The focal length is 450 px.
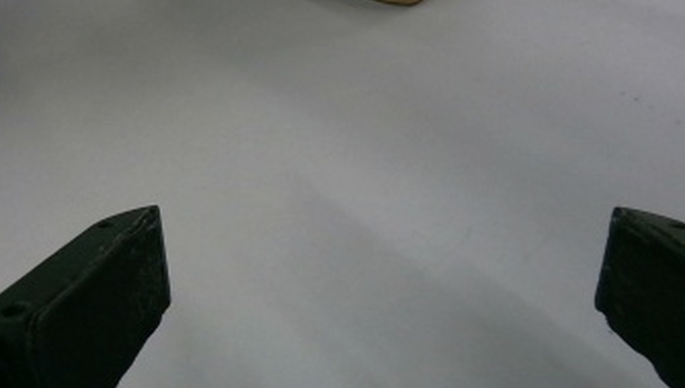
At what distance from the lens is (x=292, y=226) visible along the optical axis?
0.494 feet

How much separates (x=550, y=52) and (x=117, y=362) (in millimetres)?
175

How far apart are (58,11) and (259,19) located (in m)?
0.11

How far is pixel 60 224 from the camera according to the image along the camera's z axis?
0.16 metres

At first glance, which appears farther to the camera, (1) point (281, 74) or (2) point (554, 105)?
(1) point (281, 74)

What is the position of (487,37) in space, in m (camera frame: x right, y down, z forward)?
(0.059, -0.063, 0.180)

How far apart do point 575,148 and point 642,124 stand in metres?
0.03

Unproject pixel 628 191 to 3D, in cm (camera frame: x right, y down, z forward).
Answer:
(9.1, -0.1, 14.1)

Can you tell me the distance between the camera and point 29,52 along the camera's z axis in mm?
215

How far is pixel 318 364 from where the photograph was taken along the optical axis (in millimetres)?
128

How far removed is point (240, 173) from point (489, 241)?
0.09m

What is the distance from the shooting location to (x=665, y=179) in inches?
5.58

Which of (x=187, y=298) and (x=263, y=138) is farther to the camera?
(x=263, y=138)

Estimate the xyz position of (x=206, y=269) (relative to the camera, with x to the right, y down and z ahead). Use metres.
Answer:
(-0.045, 0.025, 0.147)

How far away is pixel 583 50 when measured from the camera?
0.17 metres

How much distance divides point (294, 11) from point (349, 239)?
117 mm

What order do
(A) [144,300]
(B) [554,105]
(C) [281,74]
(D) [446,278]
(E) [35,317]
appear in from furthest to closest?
(C) [281,74]
(B) [554,105]
(D) [446,278]
(A) [144,300]
(E) [35,317]

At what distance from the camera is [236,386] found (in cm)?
12.8

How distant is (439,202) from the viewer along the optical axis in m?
0.15

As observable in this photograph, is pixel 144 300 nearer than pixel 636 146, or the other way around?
pixel 144 300

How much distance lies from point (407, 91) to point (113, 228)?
12.3 centimetres

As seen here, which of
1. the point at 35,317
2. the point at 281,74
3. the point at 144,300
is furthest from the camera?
the point at 281,74

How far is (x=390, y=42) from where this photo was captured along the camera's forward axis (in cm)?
18.6
